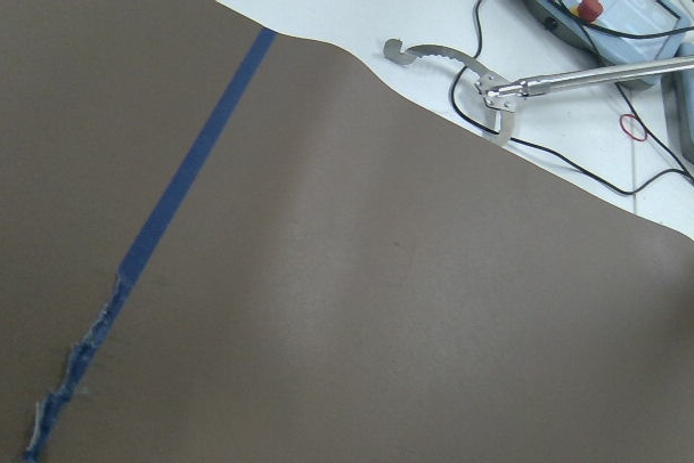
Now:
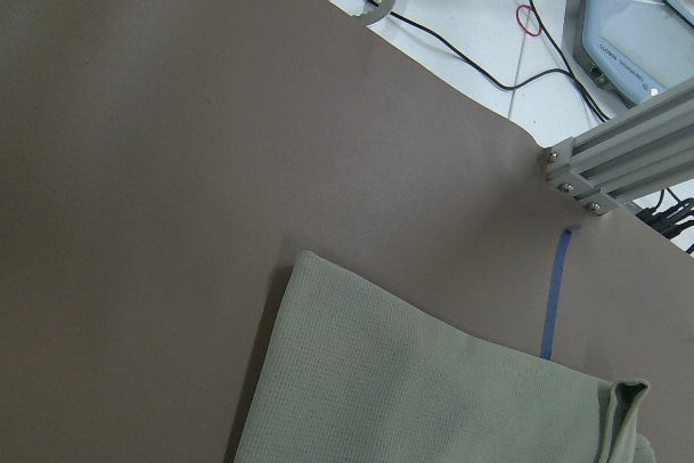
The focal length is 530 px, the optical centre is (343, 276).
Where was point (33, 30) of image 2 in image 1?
[246, 195]
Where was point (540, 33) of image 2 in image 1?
[647, 137]
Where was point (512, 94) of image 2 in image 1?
[633, 198]
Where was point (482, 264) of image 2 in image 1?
[679, 380]
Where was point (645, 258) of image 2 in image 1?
out of view
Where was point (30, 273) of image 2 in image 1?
[264, 430]
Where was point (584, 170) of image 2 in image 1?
out of view
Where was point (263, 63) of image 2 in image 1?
[437, 201]
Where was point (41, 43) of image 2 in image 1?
[253, 207]
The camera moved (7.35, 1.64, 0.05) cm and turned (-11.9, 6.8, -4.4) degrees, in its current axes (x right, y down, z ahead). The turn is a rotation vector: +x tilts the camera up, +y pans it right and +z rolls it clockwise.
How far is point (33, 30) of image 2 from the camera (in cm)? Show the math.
Same point in image 1: (246, 195)
Lens distortion: small
Corrected for the turn = (246, 195) rotated by (11.9, -6.8, 4.4) degrees = (183, 62)
Shift in x = 183 − 33 = 150 px
Pixels from centre = 183 − 343 = -160 px
Depth = (focal length × move right − pixels from centre × move ahead) ÷ shift = (530 × 7.35 − (-160) × 0.05) ÷ 150 = (3895.5 − (-8)) ÷ 150 = 3903.5 ÷ 150 = 26.0 cm
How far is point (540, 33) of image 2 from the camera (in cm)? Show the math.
Same point in image 1: (647, 137)
Lens distortion: small
Corrected for the turn = (647, 137) rotated by (11.9, -6.8, 4.4) degrees = (601, 46)
Shift in x = 601 − 540 = 61 px
Pixels from centre = 601 − 343 = 258 px
Depth = (focal length × move right − pixels from centre × move ahead) ÷ shift = (530 × 7.35 − 258 × 0.05) ÷ 61 = (3895.5 − 12.9) ÷ 61 = 3882.6 ÷ 61 = 63.6 cm
